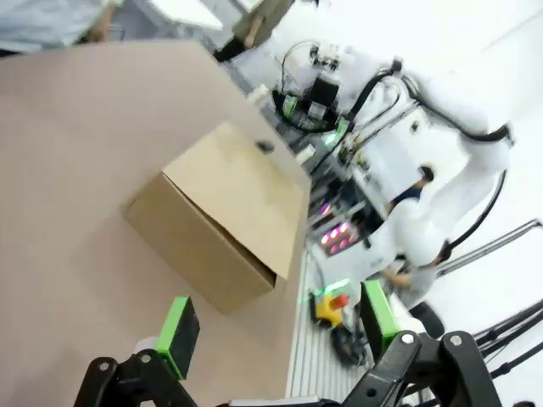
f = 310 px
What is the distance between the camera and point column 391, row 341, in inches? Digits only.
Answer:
3.7
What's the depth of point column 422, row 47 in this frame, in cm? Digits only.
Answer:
331.1
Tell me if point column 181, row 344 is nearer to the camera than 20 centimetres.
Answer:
yes
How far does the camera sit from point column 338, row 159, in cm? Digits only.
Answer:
244.4
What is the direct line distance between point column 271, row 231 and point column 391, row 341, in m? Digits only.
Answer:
0.306
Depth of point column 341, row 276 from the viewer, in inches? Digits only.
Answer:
36.6
